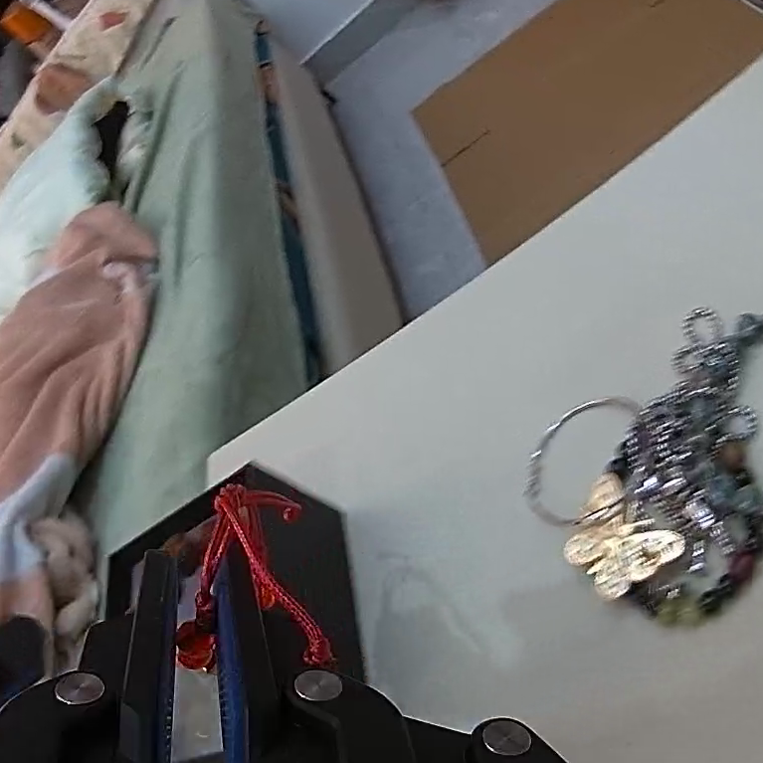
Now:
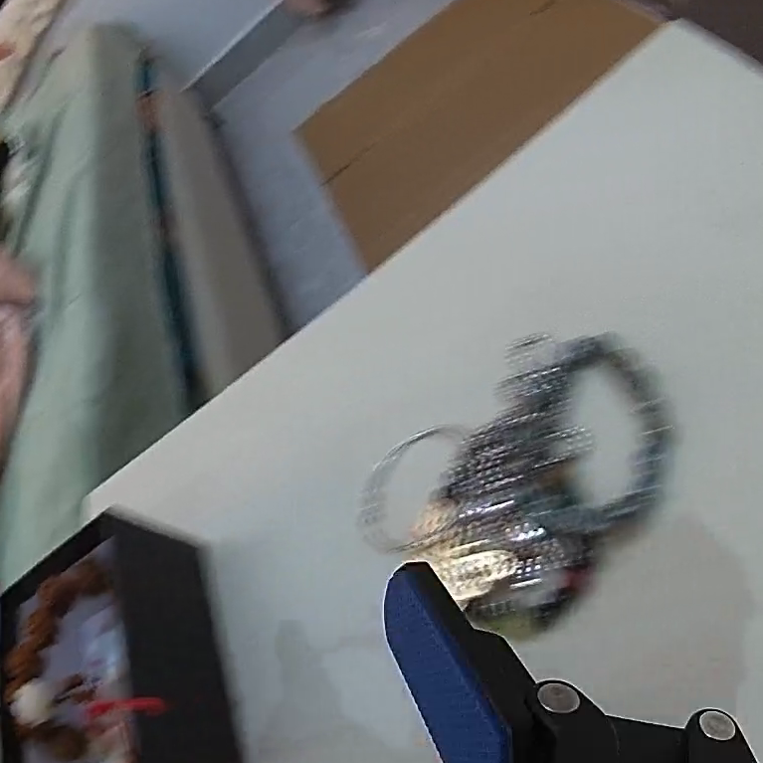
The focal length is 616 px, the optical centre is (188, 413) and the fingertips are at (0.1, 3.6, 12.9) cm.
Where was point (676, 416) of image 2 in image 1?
out of view
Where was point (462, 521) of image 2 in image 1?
[634, 497]
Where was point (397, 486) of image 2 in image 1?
[559, 458]
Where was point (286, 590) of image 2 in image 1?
[432, 563]
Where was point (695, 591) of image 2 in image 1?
out of view
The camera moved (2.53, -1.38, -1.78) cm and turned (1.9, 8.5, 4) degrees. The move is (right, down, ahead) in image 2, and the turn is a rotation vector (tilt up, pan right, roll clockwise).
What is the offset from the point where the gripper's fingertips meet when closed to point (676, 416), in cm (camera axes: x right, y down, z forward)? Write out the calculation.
Same point in image 1: out of view, so can't triangulate
Estimated depth ≈ 14.9 cm
Right of the camera ≈ 15.4 cm
Down from the camera ≈ 0.1 cm
From the fingertips = (right, down, depth) − fingertips = (15.4, 0.1, 14.9) − (0.1, 3.6, 12.9) = (15.3, -3.5, 2.0) cm
Between the fingers? no
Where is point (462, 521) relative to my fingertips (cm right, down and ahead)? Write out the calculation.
Same point in image 1: (634, 497)
Lens distortion: too large to triangulate
Estimated depth ≈ 19.3 cm
Right of the camera ≈ 9.3 cm
Down from the camera ≈ 3.7 cm
From the fingertips = (right, down, depth) − fingertips = (9.3, 3.7, 19.3) − (0.1, 3.6, 12.9) = (9.2, 0.1, 6.4) cm
Between the fingers? no
